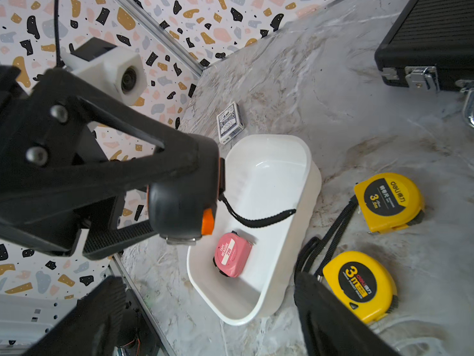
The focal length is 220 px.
[request] Where is the black case seen at <456, 29> relative to my fingertips, in my own frame? (in millimeters)
[reply] 241 to the right / 103 up / 184 forward
